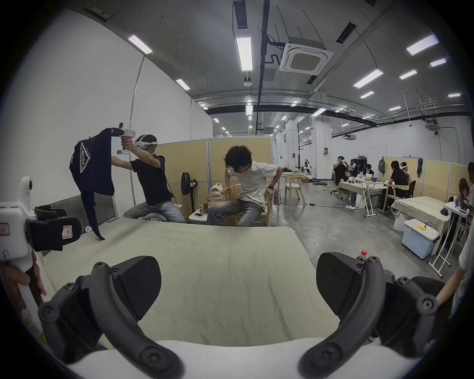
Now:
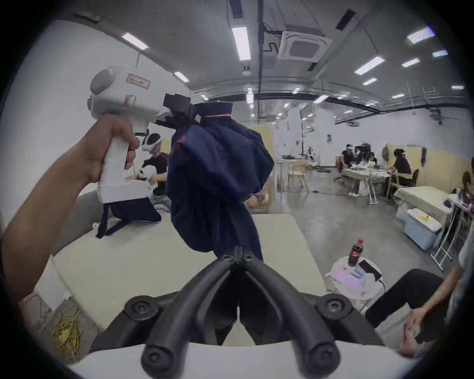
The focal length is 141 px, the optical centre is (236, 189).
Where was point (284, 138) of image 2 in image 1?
[280, 150]
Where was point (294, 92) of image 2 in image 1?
[293, 104]
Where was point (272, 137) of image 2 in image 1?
[269, 149]
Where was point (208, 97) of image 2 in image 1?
[208, 106]
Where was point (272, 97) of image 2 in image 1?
[271, 109]
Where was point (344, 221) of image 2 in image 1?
[341, 233]
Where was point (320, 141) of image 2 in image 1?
[317, 154]
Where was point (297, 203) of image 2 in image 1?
[294, 216]
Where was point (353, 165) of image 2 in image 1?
[350, 178]
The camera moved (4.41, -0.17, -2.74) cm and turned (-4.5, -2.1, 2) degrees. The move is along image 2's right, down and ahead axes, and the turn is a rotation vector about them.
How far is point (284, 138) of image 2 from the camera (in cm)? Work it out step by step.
Match in image 1: (280, 150)
Lens distortion: too large to triangulate
Depth by eye: about 708.2 cm
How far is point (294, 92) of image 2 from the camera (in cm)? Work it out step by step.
Match in image 1: (293, 104)
Lens distortion: too large to triangulate
Depth by eye: about 546.2 cm
